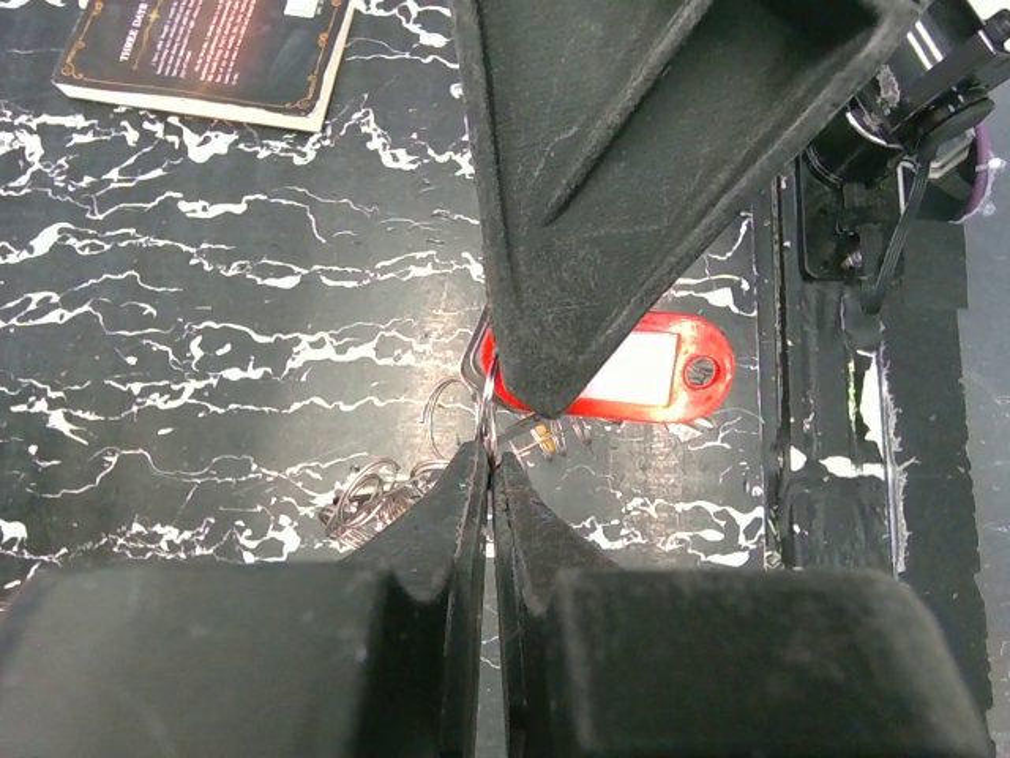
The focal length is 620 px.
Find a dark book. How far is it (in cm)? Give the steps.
Position in the image: (254, 62)
Endpoints: (59, 65), (338, 65)
Size in the image = 338 − 59 = 279 px
True size ≈ 22.0 cm
Depth = focal length × true size / size in the image = 620 × 22.0 / 279 = 48.9 cm
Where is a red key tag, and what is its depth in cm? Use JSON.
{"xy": [671, 371], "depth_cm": 11.8}
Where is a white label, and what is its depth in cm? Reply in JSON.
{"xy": [636, 378], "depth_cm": 11.9}
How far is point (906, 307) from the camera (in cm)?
42.9
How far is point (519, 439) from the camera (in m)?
0.42
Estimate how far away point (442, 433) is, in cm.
42.3
